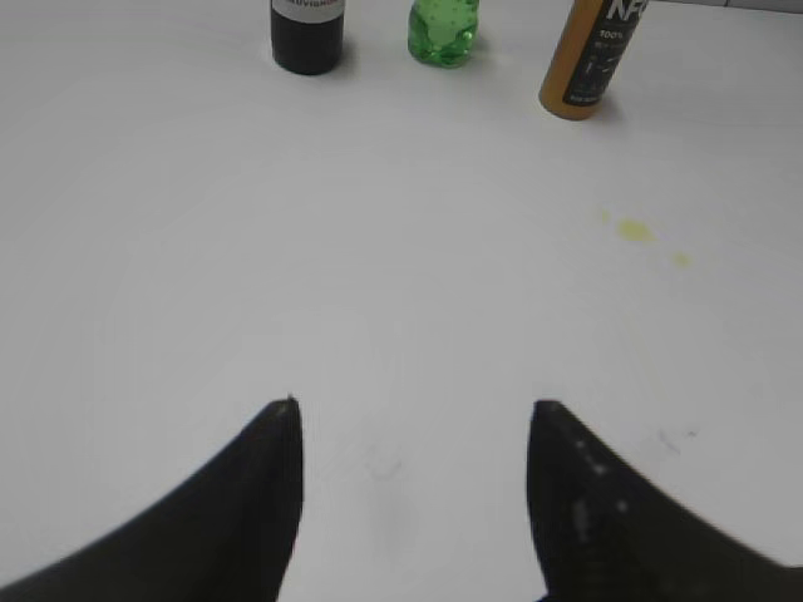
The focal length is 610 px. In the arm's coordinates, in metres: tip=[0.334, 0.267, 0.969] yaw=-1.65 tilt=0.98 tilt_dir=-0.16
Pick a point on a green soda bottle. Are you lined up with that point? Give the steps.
Green soda bottle: at (442, 24)
Where the gripper would land if it went straight down: below the picture
Error right in the picture: about 0.043 m
Error up in the picture: about 0.414 m
Picture right, in the arm's axes = (cos(yaw), sin(yaw)) = (cos(-1.65), sin(-1.65)) = (-0.079, -0.997)
Picture up, in the arm's axes = (-sin(yaw), cos(yaw)) = (0.997, -0.079)
Move = error right * picture right + error up * picture up = 0.043 * (-0.079, -0.997) + 0.414 * (0.997, -0.079) = (0.409, -0.076) m
Target = tip + move = (0.334, 0.267) + (0.409, -0.076) = (0.743, 0.191) m
Length of the move = sqrt(0.409^2 + (-0.076)^2) = 0.416 m
Lined up (within 0.02 m)? 0.416 >= 0.02, so no
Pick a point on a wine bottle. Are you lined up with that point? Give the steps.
Wine bottle: at (305, 25)
Where the gripper would land if it went straight down: below the picture
Error right in the picture: about -0.062 m
Error up in the picture: about 0.387 m
Picture right, in the arm's axes = (cos(yaw), sin(yaw)) = (cos(-1.65), sin(-1.65)) = (-0.079, -0.997)
Picture up, in the arm's axes = (-sin(yaw), cos(yaw)) = (0.997, -0.079)
Move = error right * picture right + error up * picture up = -0.062 * (-0.079, -0.997) + 0.387 * (0.997, -0.079) = (0.391, 0.031) m
Target = tip + move = (0.334, 0.267) + (0.391, 0.031) = (0.725, 0.298) m
Length of the move = sqrt(0.391^2 + 0.031^2) = 0.392 m
Lined up (within 0.02 m)? 0.392 >= 0.02, so no
